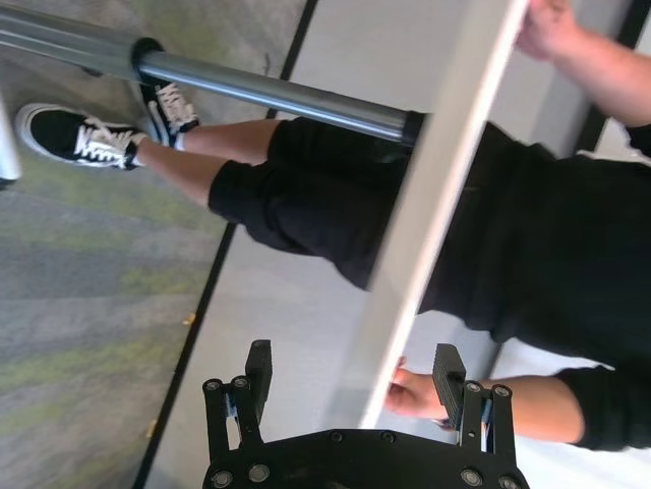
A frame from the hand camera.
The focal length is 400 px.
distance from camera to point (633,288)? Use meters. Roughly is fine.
0.5 m
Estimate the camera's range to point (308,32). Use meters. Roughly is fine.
1.5 m
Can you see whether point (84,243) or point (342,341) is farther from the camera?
Point (342,341)
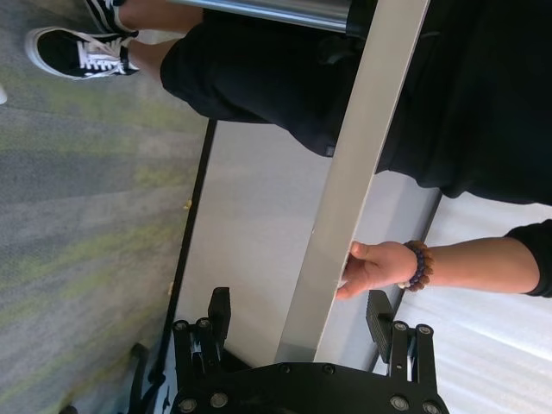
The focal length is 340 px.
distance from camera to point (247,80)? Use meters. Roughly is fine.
0.6 m
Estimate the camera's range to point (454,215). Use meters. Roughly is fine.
1.2 m
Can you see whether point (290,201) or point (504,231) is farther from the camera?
Point (290,201)
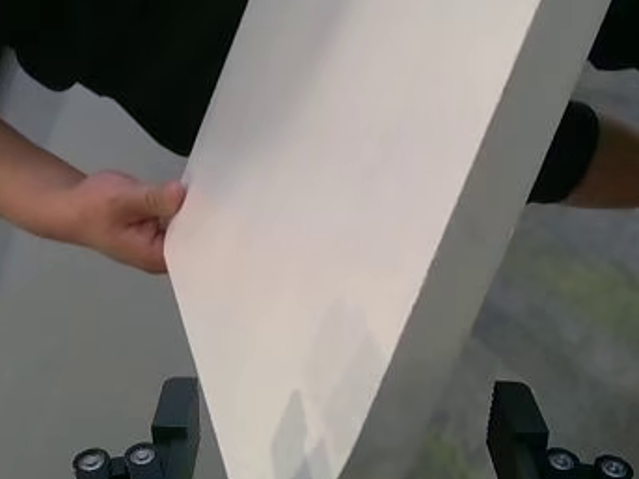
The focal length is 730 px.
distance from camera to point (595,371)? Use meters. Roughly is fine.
1.2 m
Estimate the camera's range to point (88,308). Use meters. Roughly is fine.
1.4 m
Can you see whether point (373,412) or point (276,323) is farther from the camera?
Point (276,323)
